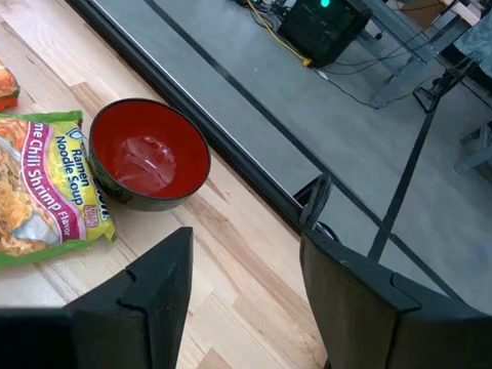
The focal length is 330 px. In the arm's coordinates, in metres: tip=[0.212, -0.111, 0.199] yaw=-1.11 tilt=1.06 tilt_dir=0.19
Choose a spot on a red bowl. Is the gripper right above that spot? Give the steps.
Red bowl: pixel (149, 154)
Going straight down, the gripper lands at: (115, 354)
Gap right in the picture ≈ -0.007 m (as if seen from straight overhead; perspective puts the point's pixel right of the landing spot)
Gap up in the picture ≈ 0.175 m
Picture right, in the arm's axes = (cos(yaw), sin(yaw)) = (cos(-1.11), sin(-1.11)) = (0.445, -0.896)
Picture up, in the arm's axes = (-sin(yaw), cos(yaw)) = (0.896, 0.445)
Move = gap right × picture right + gap up × picture up = -0.007 × (0.445, -0.896) + 0.175 × (0.896, 0.445) = (0.154, 0.084) m
New position = tip + move = (0.212, -0.111) + (0.154, 0.084) = (0.366, -0.027) m
Distance to move = √(0.154² + 0.084²) = 0.175 m
Lined up (within 0.02 m)? 0.175 ≥ 0.02, so no
